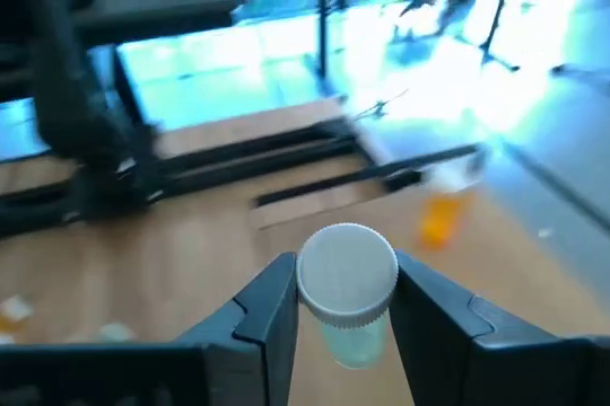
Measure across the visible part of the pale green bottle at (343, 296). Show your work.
Real size ≈ 2.1 cm
Edges: (301, 296), (391, 296)
Size in pixels = 391 - 301 = 90 px
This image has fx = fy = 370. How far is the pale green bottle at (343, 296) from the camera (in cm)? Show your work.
Distance from the camera = focal length × real size / size in pixels = 370 × 2.1 / 90 = 8.6 cm
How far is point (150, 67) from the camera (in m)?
2.780
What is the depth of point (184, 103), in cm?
240.0
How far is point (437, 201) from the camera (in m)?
0.251
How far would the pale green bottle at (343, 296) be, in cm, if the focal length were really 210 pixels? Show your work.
Distance from the camera = focal length × real size / size in pixels = 210 × 2.1 / 90 = 4.9 cm
